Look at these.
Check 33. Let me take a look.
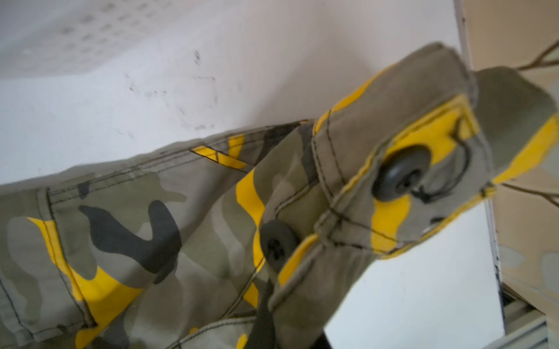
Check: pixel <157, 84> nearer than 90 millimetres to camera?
No.
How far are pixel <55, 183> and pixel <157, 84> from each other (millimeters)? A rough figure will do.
112 millimetres.
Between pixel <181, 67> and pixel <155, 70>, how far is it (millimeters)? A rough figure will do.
20 millimetres.
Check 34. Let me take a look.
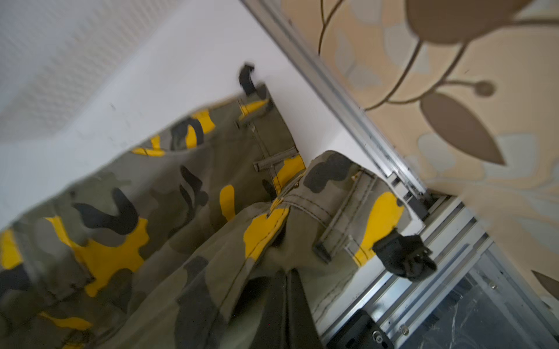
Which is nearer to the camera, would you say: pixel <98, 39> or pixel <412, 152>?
Pixel <98, 39>.
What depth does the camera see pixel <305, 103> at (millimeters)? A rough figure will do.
299 millimetres.
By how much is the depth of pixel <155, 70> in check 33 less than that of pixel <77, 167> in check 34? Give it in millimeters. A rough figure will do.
119 millimetres.
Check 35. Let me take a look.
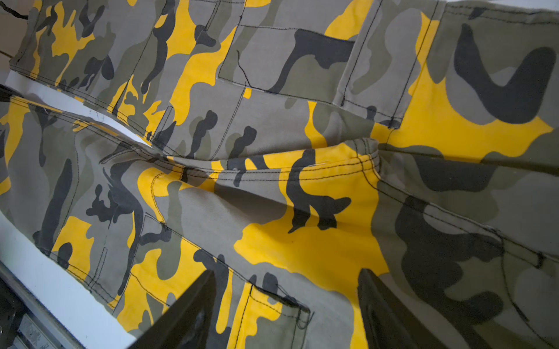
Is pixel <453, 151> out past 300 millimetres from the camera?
No.
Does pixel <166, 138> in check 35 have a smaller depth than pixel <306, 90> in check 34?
Yes.
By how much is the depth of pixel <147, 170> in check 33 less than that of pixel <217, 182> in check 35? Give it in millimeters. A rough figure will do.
37 millimetres.
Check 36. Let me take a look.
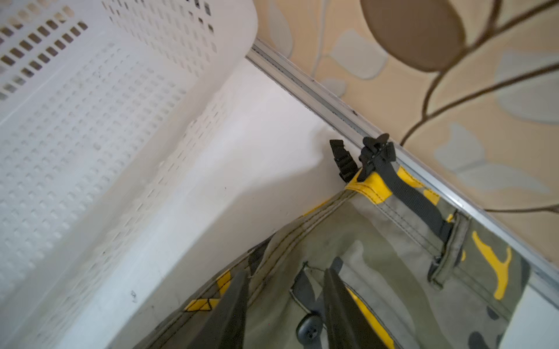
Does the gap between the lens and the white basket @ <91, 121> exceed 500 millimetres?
No.
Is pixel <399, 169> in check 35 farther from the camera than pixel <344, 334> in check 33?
No.
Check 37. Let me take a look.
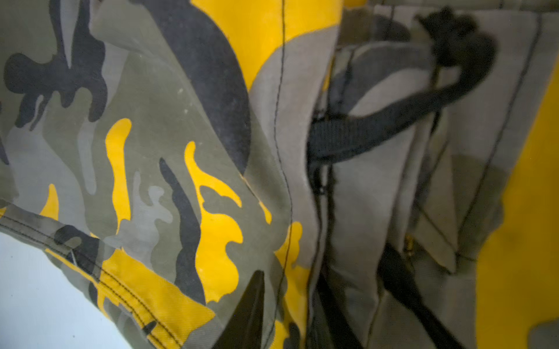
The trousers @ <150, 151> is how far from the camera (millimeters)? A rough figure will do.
117 millimetres.
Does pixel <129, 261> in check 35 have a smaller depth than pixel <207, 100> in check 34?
Yes.
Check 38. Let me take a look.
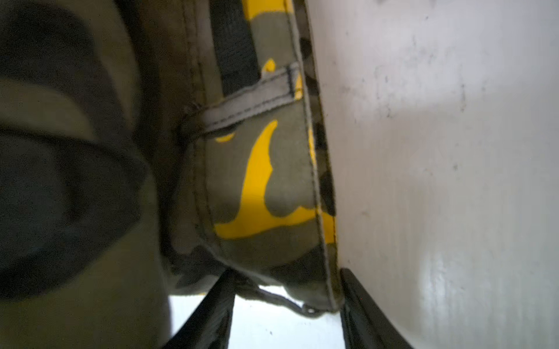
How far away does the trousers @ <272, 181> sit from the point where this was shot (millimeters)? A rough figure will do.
80 millimetres.
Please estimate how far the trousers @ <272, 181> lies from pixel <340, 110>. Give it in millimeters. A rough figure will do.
45 millimetres.
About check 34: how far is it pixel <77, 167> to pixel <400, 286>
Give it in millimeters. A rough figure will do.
500 millimetres.
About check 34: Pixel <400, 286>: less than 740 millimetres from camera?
Yes.
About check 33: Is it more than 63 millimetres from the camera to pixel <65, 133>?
Yes.
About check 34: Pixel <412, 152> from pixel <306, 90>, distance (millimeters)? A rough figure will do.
201 millimetres.
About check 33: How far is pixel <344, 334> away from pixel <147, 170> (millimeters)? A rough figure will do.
270 millimetres.
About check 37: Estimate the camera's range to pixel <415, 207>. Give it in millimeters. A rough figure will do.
78 millimetres.
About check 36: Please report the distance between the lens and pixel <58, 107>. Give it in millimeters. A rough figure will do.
217 millimetres.
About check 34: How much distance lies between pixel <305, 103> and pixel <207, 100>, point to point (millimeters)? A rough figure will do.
147 millimetres.
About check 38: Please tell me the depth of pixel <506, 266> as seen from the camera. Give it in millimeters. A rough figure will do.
74 millimetres.
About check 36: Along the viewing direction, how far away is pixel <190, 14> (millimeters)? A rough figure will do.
158 millimetres.
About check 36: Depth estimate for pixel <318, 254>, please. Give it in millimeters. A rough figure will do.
138 millimetres.
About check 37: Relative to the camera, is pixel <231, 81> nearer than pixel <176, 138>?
Yes.
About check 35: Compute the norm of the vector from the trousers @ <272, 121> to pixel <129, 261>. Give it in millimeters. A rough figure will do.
232 millimetres.
